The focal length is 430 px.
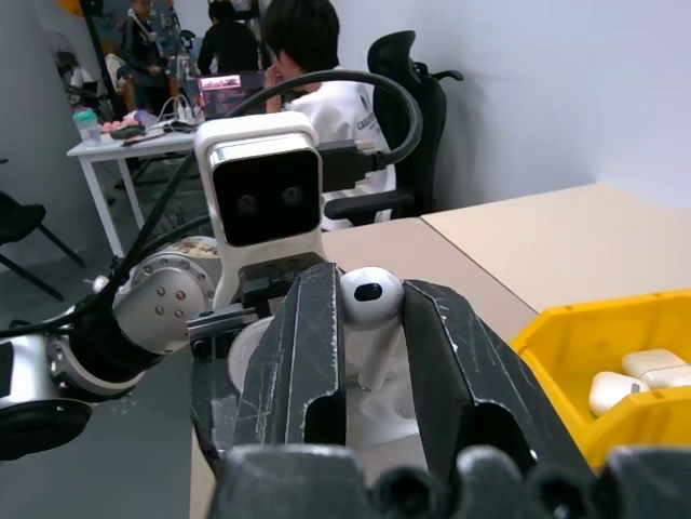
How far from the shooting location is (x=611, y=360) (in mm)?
388

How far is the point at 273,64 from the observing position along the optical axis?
109.2 centimetres

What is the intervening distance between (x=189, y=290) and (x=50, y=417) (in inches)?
4.83

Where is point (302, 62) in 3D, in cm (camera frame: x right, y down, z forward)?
(-9.4, -48.5, 104.5)

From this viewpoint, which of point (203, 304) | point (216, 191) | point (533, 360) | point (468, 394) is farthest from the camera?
point (533, 360)

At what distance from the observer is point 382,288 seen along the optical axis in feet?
0.319

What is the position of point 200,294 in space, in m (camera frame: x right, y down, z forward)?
(-0.080, 0.020, 0.241)

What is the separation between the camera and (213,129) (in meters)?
0.155

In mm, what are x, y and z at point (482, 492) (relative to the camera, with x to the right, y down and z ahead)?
(16, 27, 48)

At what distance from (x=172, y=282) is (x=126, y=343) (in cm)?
5.4

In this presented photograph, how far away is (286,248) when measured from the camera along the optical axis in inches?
6.98

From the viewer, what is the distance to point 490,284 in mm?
556

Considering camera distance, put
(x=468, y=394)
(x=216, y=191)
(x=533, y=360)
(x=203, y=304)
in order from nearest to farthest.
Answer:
(x=468, y=394) < (x=216, y=191) < (x=203, y=304) < (x=533, y=360)

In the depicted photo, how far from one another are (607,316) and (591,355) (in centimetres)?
3.9

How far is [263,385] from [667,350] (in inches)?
17.64

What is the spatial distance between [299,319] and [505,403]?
3.4cm

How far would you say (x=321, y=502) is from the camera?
0.139ft

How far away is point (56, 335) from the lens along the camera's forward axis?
0.865 feet

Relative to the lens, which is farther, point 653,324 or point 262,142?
point 653,324

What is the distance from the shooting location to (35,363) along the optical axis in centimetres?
25.9

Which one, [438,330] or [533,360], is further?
[533,360]

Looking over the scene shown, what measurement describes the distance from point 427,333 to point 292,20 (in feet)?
3.584

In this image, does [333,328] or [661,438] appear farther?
[661,438]
